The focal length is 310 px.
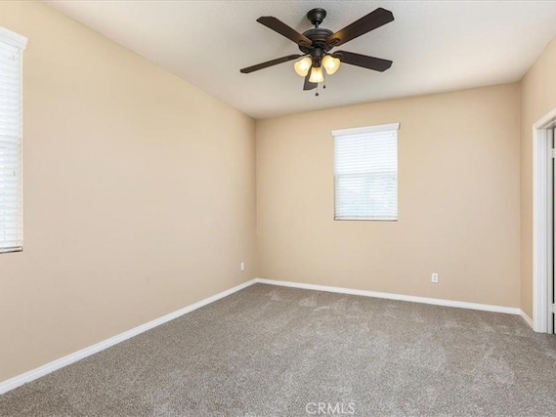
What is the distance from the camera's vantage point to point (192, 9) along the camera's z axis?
2325 mm

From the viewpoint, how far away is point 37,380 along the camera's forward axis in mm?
2196

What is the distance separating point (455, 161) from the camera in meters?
4.03

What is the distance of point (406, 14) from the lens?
7.91 feet

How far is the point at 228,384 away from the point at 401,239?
9.95 ft

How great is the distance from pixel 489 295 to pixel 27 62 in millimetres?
5162

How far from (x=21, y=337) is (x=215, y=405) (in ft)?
4.79

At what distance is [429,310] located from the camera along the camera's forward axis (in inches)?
152

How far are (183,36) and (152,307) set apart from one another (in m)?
2.65

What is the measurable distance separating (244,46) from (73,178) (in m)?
1.87

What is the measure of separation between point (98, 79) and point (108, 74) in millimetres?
132

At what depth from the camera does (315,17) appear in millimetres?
2318

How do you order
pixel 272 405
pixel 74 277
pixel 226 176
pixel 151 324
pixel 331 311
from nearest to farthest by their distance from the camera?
pixel 272 405
pixel 74 277
pixel 151 324
pixel 331 311
pixel 226 176

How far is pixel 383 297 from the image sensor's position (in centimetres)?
437

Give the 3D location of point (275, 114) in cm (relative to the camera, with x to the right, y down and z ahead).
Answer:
(-5, -151, 501)

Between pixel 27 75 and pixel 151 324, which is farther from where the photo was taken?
pixel 151 324

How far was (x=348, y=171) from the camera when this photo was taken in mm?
4647

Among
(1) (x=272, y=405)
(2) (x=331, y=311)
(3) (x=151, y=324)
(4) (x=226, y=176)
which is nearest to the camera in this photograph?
(1) (x=272, y=405)

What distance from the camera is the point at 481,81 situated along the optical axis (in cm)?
372

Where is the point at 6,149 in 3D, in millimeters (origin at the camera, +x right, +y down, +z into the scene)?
(-1887, -407, 2109)

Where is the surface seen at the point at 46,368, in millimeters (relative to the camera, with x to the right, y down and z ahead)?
(-1737, 1201, 2286)

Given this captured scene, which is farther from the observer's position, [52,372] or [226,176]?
[226,176]

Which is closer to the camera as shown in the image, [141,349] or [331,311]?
[141,349]
